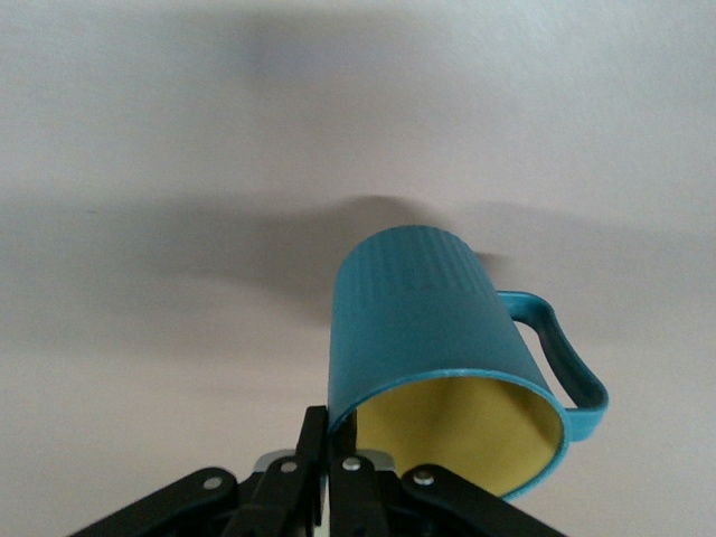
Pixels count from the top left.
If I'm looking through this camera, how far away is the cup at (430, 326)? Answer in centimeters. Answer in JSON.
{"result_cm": 14.0}

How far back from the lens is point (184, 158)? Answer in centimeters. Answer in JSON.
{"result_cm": 24.9}

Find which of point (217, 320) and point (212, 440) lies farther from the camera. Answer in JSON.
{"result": "point (212, 440)"}

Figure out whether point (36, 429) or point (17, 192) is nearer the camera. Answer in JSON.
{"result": "point (17, 192)"}

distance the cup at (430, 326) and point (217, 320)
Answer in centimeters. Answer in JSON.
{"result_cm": 20.7}

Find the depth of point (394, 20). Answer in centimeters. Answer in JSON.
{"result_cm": 20.5}

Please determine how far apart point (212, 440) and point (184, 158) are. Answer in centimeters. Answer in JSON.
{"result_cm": 24.5}

